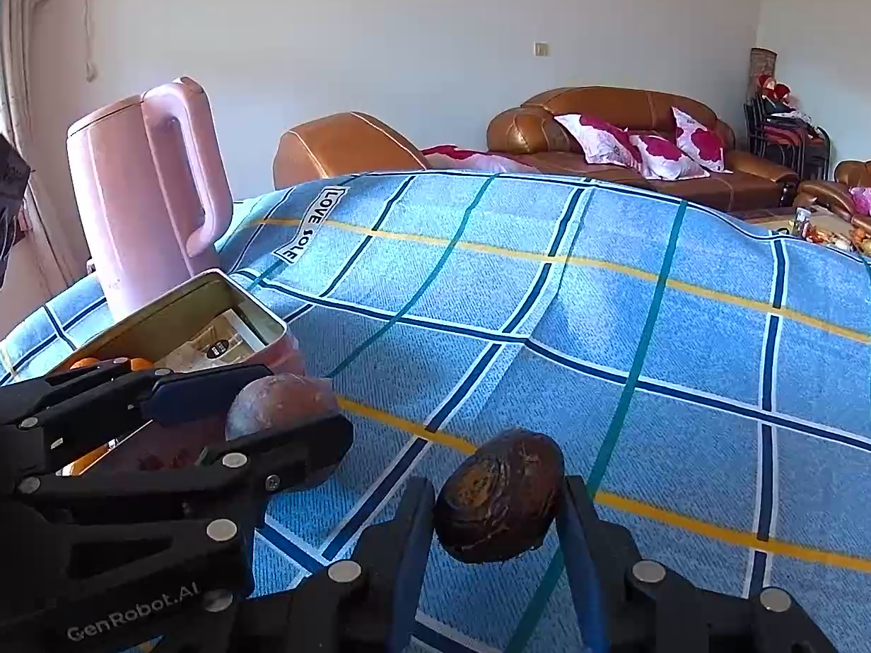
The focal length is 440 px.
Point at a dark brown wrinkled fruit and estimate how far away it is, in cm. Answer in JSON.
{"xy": [498, 497], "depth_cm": 10.6}
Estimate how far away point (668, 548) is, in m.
0.15
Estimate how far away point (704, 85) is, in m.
2.62
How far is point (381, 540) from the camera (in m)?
0.09
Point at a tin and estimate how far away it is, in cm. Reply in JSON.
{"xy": [204, 307], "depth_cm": 26.1}
